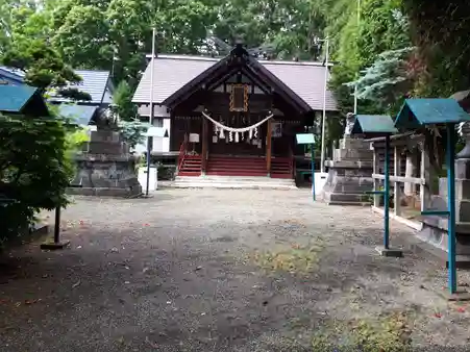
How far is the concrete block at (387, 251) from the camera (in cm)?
631.6
